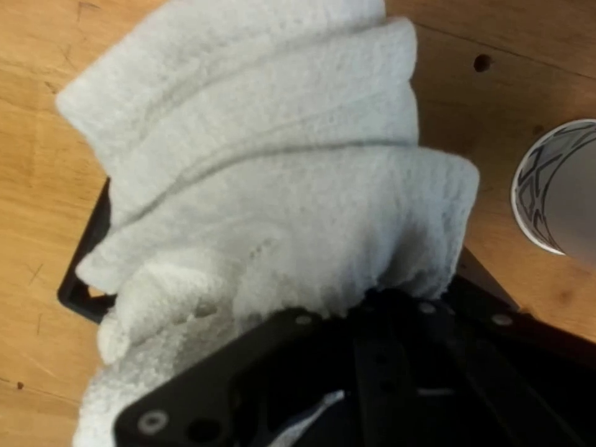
Pixel (592, 218) sits deeper in the scene than pixel (238, 406), by 11 centimeters.
The distance from the camera to pixel (539, 154) is 25 centimeters.
Along the camera's viewing axis, pixel (102, 25) is 25 centimeters out.
Measured from the camera, pixel (14, 180) is 28 centimeters away.
Depth-wise, of pixel (332, 307) and pixel (24, 313), the nearer is pixel (332, 307).
